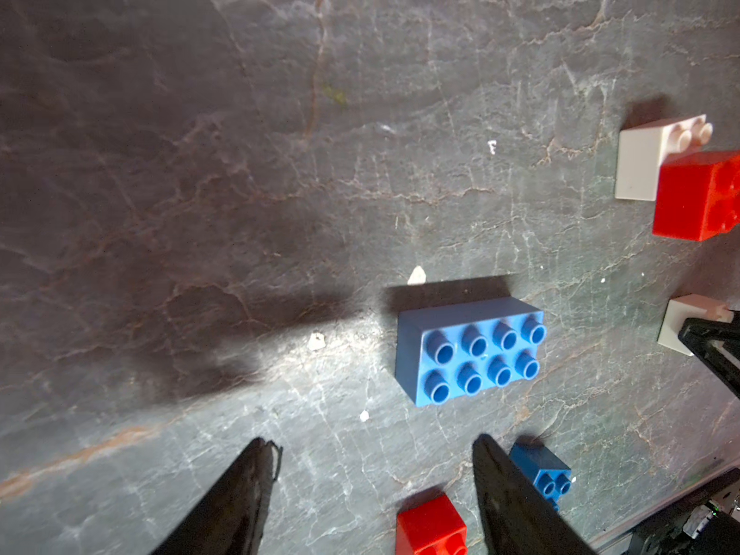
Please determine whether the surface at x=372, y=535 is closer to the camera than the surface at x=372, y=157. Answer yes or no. no
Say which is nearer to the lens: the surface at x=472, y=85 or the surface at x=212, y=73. the surface at x=212, y=73
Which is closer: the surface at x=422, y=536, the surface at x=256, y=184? the surface at x=256, y=184
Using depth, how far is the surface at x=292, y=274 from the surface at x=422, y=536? 14.2 centimetres
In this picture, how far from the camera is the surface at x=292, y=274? 11.2 centimetres
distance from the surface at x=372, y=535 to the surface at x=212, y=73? 20.2 centimetres
